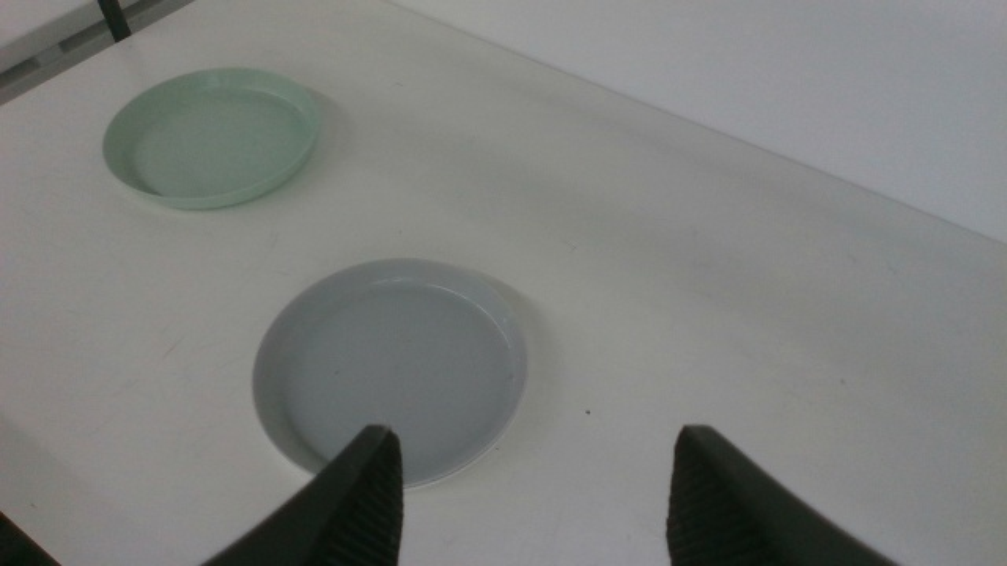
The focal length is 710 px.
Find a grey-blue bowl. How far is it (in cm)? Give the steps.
Pixel: (390, 365)
Opposite edges: (259, 351), (524, 388)
Span in pixels = sqrt((524 - 259)^2 + (388 - 351)^2) = 268 px
Real span ≈ 18.6 cm
Depth = focal length * real span / span in pixels = 710 * 18.6 / 268 = 49.3 cm
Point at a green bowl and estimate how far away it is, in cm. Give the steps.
Pixel: (213, 132)
Opposite edges: (106, 160), (319, 117)
Span in pixels = sqrt((319 - 106)^2 + (160 - 117)^2) = 217 px
Real span ≈ 18.6 cm
Depth = focal length * real span / span in pixels = 710 * 18.6 / 217 = 60.9 cm
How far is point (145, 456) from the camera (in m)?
0.471
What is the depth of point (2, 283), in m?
0.565
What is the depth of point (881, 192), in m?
0.624
